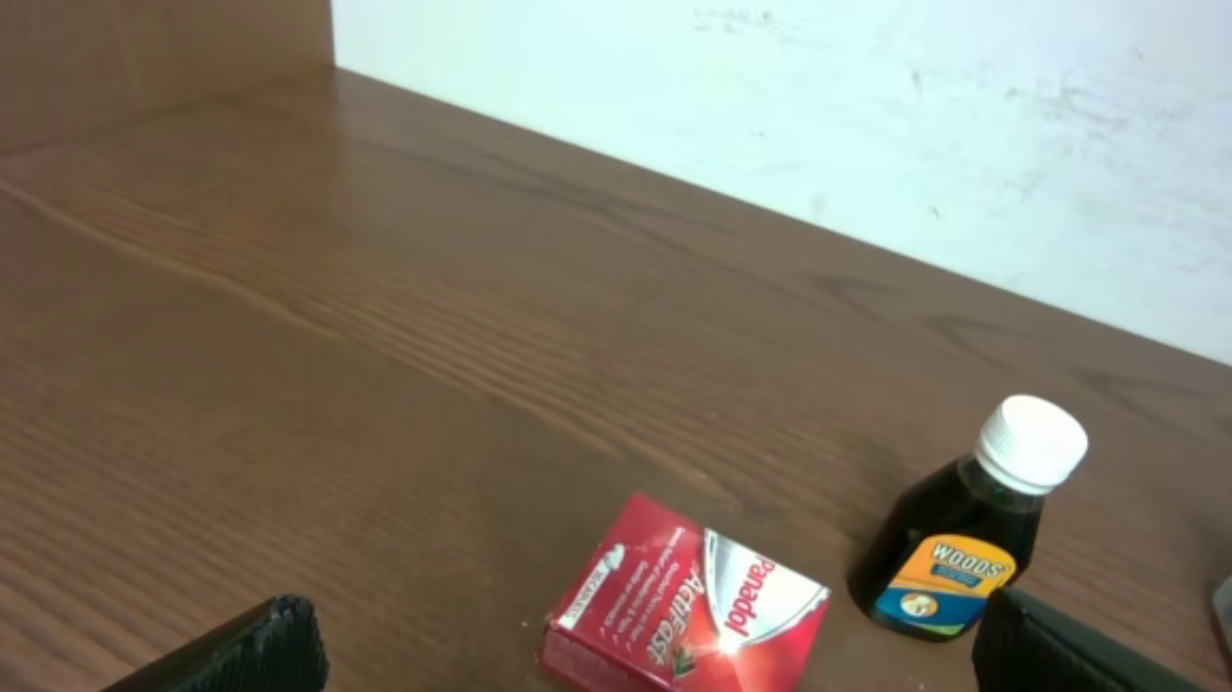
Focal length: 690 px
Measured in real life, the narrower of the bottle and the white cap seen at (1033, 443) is the white cap.
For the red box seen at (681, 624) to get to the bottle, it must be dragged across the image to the right.
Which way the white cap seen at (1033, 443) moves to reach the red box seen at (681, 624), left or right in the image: left.
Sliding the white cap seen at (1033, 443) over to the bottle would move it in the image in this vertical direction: down.
